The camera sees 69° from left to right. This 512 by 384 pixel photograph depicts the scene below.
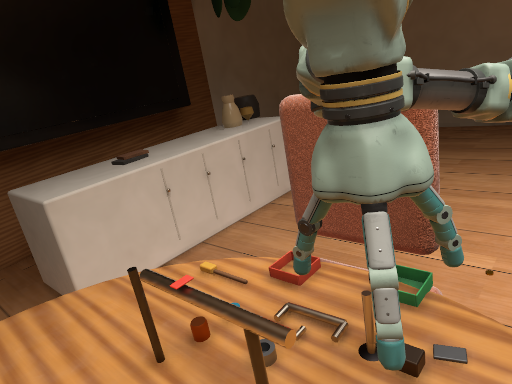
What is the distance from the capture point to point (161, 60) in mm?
3657

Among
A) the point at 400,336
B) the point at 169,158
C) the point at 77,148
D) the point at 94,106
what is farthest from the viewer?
the point at 77,148

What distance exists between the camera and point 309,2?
9.69 inches

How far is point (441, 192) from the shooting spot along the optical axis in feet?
9.839

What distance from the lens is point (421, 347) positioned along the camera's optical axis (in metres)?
0.577

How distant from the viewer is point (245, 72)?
5.085m

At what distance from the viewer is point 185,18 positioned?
4202mm

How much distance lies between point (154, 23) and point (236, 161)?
1667 millimetres

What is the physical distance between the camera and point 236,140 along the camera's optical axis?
10.037 feet

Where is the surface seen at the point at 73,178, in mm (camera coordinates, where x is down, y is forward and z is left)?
(-91, 2497, 1231)

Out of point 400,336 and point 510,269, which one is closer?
point 400,336

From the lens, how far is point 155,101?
3647 millimetres

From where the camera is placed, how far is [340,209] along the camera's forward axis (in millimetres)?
1145

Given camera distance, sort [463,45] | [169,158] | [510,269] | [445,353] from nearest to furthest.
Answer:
[445,353] < [510,269] < [169,158] < [463,45]

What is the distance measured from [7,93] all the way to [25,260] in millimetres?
1401

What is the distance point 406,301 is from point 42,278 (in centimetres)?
273.6

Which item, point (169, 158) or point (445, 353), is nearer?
point (445, 353)

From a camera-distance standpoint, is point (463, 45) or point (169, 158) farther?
point (463, 45)

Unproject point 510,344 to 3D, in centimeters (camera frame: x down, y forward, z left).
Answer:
(22.8, 55.3, -38.0)

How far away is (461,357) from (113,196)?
7.049 ft

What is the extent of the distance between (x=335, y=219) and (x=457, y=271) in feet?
3.934

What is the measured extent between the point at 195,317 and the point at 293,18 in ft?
2.090

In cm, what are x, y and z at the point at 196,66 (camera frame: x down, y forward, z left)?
(-148.2, 437.2, 70.3)
